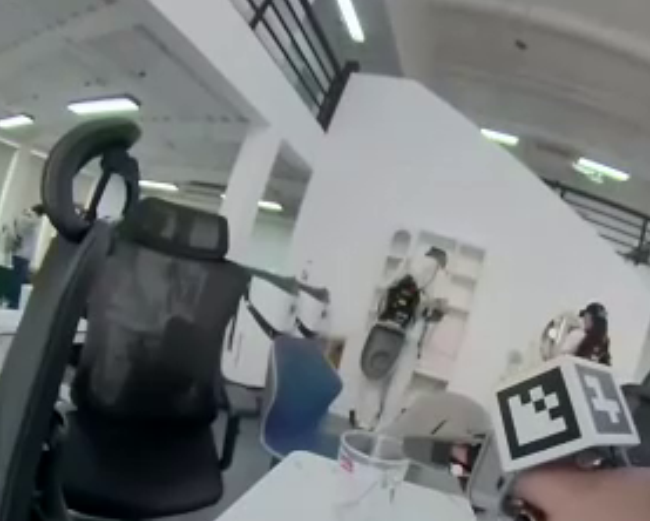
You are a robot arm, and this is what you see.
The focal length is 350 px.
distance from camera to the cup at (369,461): 32 cm
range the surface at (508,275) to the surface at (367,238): 143 cm
